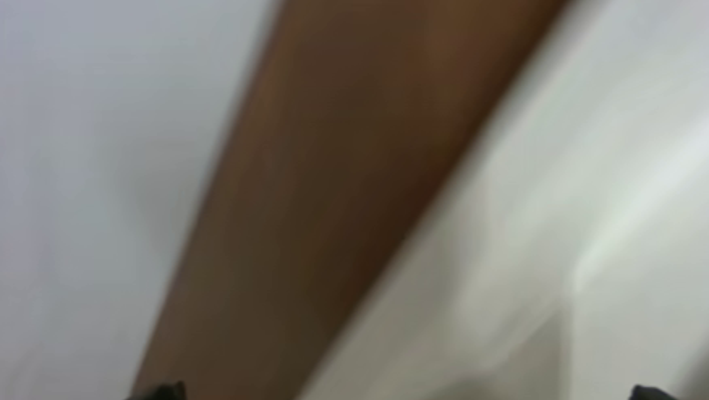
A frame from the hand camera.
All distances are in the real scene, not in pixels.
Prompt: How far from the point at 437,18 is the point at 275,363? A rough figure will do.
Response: 20 centimeters

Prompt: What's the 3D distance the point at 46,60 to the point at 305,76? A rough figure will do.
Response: 11 centimeters

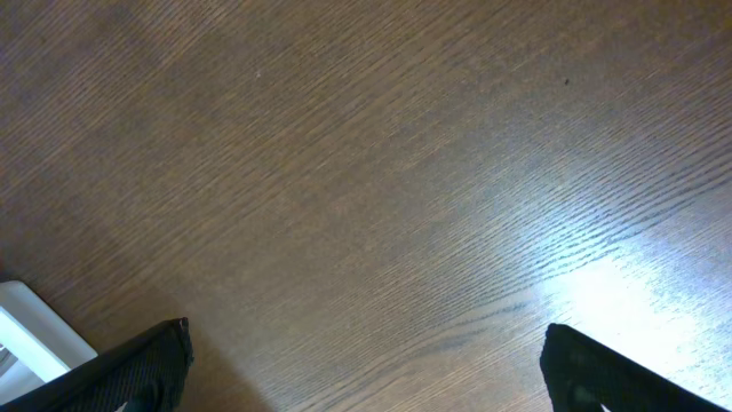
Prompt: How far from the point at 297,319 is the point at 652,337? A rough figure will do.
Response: 26 centimeters

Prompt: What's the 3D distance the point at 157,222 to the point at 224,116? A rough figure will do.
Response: 9 centimeters

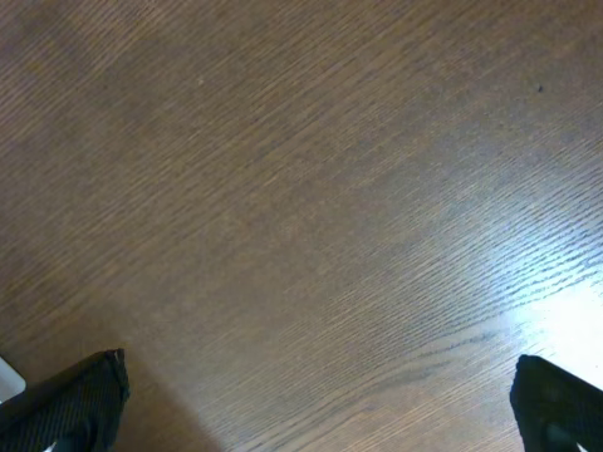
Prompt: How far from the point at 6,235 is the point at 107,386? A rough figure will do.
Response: 22 centimeters

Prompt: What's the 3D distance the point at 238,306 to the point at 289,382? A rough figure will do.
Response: 6 centimeters

